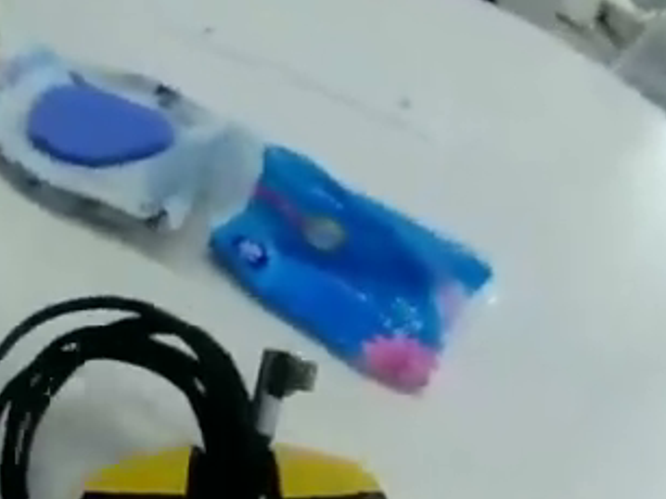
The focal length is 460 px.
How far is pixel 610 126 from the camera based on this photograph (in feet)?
1.765

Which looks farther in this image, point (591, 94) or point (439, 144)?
point (591, 94)

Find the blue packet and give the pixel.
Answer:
(354,265)

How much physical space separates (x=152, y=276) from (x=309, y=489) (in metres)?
0.162

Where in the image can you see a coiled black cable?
(98, 413)

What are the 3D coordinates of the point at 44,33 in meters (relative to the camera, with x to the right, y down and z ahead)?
(-0.269, -0.215, 0.347)

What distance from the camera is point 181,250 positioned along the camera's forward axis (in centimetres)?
23.2

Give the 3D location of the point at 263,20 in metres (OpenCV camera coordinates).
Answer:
(-0.065, -0.245, 0.446)

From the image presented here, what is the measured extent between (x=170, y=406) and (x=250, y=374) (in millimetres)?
40

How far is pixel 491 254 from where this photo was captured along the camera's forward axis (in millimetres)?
296

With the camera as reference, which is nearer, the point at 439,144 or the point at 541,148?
the point at 439,144

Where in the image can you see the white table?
(615, 452)

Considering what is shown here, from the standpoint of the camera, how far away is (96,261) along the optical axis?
0.213 metres

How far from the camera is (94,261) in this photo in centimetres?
21.3

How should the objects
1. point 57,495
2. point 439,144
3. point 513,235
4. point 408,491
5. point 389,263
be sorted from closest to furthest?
point 57,495 < point 408,491 < point 389,263 < point 513,235 < point 439,144

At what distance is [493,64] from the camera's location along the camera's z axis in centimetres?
53.3

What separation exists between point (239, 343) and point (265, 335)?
0.014m

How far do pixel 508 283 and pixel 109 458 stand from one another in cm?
24.7

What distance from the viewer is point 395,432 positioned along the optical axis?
20.2cm

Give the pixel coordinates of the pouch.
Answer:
(98,135)

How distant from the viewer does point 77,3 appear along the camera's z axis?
403 millimetres
